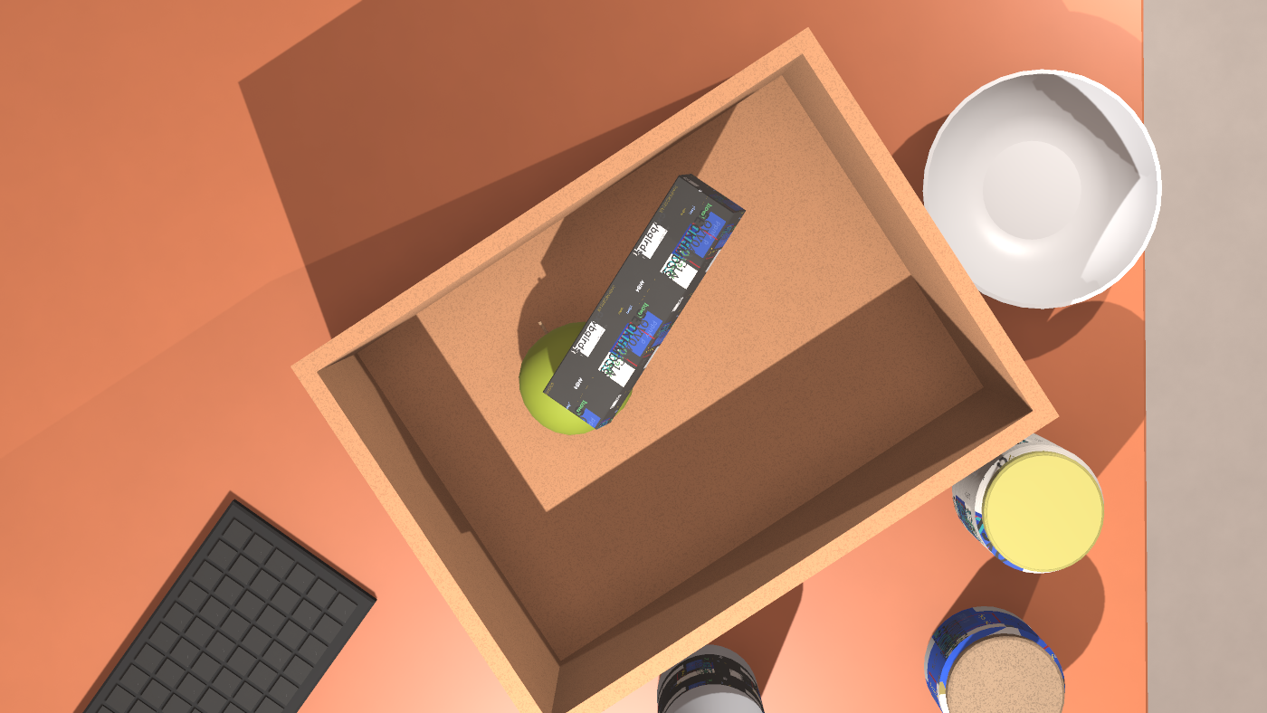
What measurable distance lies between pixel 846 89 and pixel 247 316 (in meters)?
0.502

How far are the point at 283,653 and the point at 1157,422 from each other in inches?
50.21

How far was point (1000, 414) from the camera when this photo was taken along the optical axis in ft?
5.149

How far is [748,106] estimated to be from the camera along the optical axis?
5.621 ft

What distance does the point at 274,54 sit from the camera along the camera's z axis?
1.715 m

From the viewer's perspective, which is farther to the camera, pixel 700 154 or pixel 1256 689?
pixel 1256 689

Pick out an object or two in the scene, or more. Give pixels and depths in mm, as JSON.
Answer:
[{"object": "box", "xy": [643, 300], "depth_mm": 1581}, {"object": "bowl", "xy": [1043, 187], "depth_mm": 1715}]

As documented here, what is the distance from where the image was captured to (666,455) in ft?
5.670

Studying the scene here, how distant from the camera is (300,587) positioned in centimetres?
172.0

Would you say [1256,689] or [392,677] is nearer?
[392,677]

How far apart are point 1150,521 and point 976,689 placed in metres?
1.095

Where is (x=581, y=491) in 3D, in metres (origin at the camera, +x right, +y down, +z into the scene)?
(-0.039, 0.101, 1.730)

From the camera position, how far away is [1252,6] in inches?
103.46

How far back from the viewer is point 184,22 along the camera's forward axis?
1.713m

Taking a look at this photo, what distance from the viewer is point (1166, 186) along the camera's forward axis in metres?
2.640

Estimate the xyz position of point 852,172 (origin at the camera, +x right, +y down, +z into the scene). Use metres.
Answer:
(0.157, -0.131, 1.659)

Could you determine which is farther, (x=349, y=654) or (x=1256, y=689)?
(x=1256, y=689)

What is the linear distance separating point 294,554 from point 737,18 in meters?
0.513
